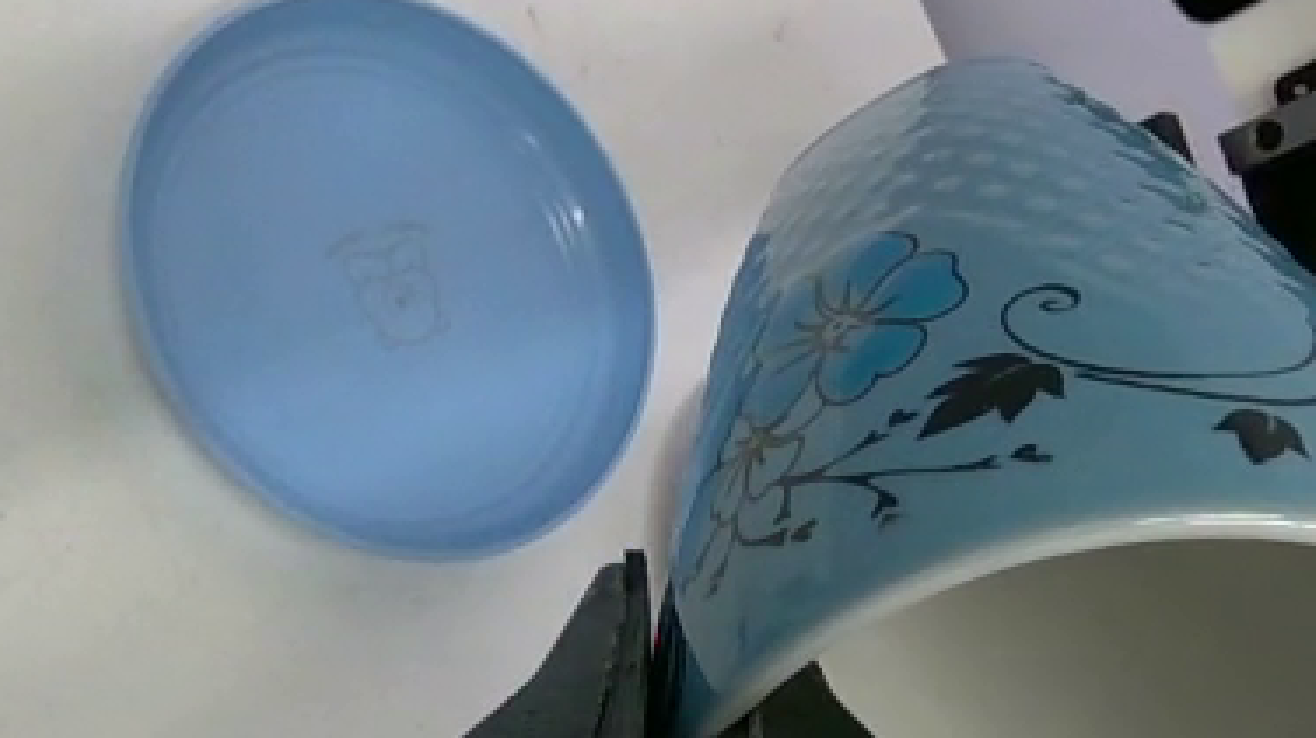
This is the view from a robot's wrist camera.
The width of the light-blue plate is 19.6 cm.
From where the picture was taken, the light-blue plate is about 48.1 cm away.
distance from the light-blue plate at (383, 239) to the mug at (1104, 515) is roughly 42.1 cm
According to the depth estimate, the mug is 9.7 cm from the camera.
